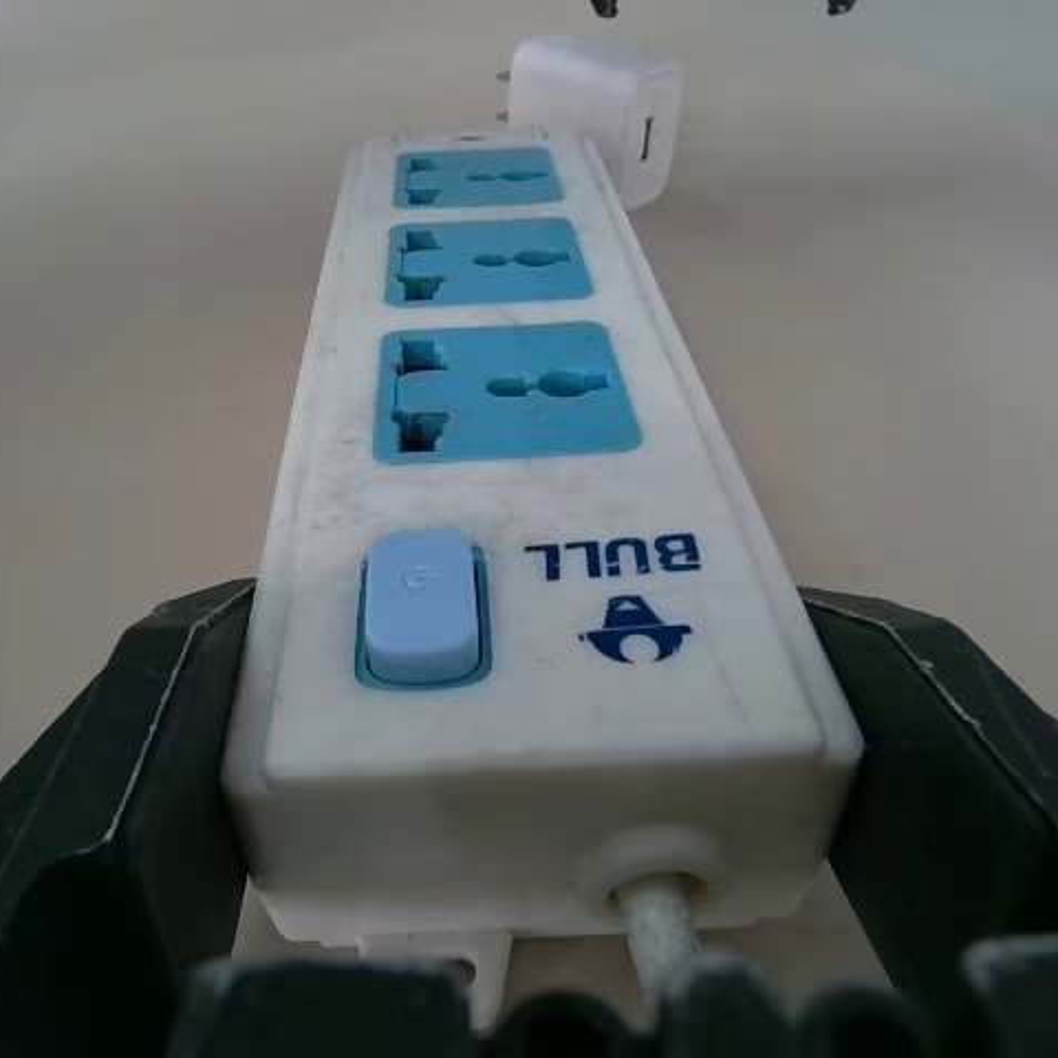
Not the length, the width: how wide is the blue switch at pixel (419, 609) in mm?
11 mm
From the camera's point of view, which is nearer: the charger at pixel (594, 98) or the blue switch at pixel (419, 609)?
The blue switch
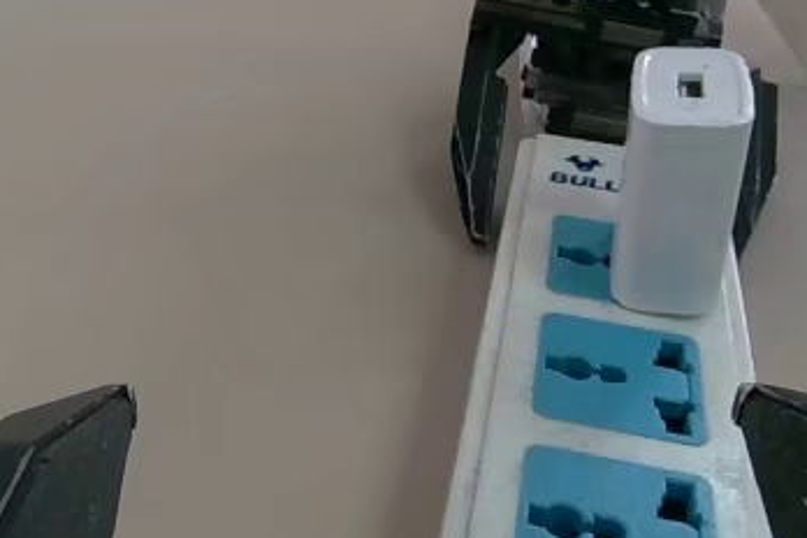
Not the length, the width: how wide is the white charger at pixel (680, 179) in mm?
23 mm
